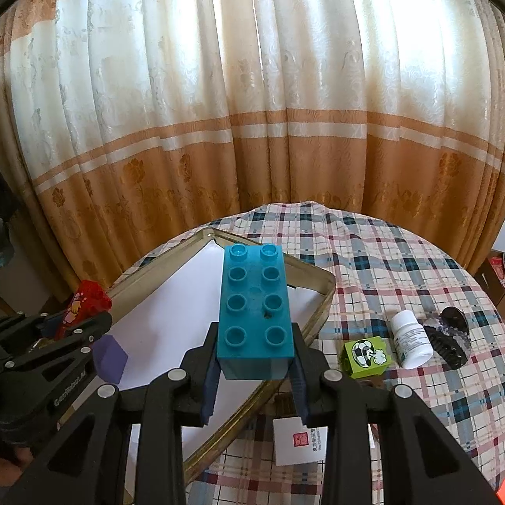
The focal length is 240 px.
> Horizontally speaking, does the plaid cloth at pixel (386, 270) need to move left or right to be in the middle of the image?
left
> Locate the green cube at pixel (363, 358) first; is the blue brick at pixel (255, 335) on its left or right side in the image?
left
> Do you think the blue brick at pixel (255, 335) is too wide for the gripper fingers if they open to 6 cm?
no
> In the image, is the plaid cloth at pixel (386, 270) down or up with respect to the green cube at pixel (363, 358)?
up
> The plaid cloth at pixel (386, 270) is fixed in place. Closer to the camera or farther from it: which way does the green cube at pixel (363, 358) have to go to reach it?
farther
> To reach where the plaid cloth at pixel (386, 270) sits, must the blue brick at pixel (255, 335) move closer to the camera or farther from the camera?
farther
